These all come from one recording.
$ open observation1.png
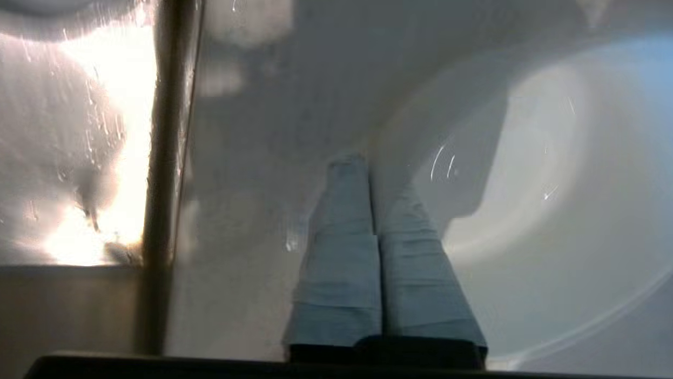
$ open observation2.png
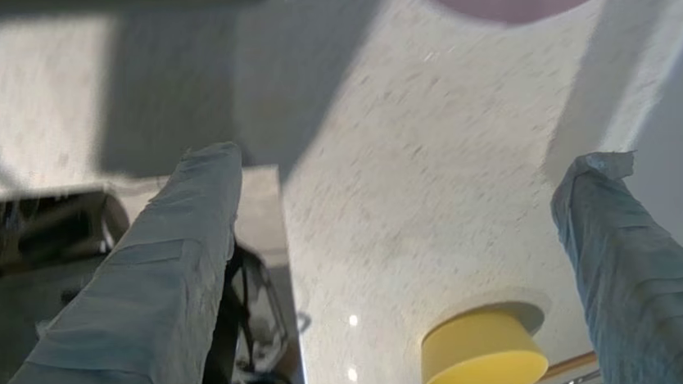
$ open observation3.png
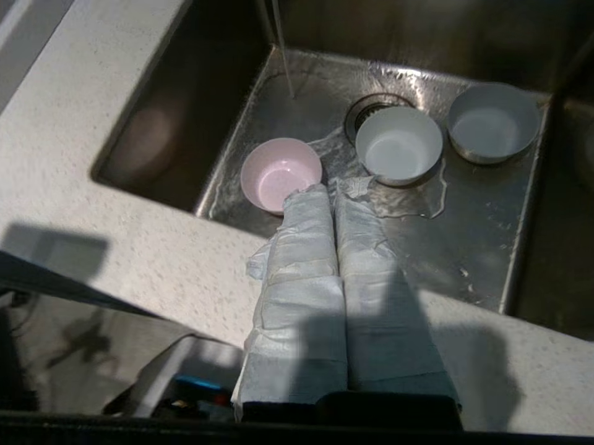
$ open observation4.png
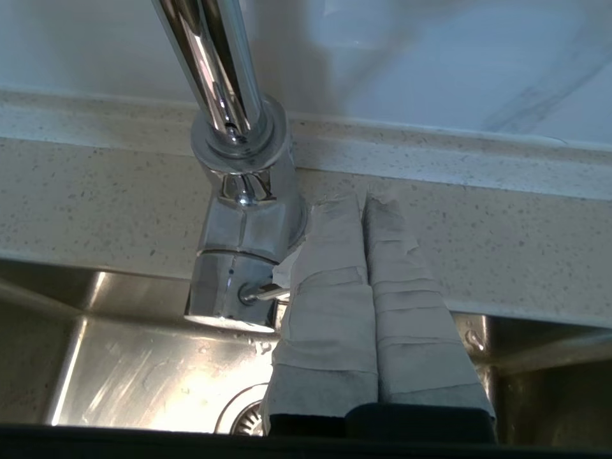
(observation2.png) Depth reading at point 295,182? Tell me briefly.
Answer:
Estimated at 12.3 in.
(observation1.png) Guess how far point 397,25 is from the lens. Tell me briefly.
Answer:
That's 5.2 in.
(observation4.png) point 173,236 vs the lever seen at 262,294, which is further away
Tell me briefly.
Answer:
Looks like point 173,236.
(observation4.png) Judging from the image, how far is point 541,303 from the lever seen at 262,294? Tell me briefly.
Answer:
Just about 7.3 in.
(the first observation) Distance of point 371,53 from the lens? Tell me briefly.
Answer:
About 5.3 in from the camera.
